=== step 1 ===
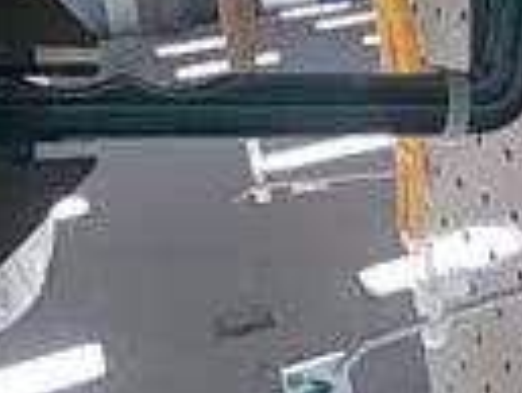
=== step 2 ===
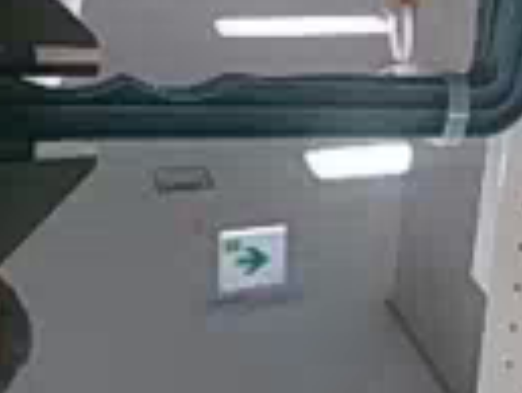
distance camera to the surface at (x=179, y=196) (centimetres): 342
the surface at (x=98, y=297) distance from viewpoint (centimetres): 300
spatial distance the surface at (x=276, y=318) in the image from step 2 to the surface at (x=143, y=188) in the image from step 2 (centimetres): 85
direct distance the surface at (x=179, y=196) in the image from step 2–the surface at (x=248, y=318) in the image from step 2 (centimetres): 69
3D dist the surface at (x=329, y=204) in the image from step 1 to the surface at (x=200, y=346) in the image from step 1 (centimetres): 96
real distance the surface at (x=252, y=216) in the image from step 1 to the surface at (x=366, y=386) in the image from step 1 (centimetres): 123
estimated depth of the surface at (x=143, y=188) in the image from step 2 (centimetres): 347
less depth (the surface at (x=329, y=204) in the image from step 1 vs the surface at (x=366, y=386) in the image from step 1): surface at (x=366, y=386) in the image from step 1
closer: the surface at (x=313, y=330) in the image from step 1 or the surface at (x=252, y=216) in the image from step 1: surface at (x=313, y=330) in the image from step 1
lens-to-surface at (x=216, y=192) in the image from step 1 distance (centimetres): 424
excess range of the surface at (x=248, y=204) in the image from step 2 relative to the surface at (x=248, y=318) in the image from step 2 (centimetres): 46
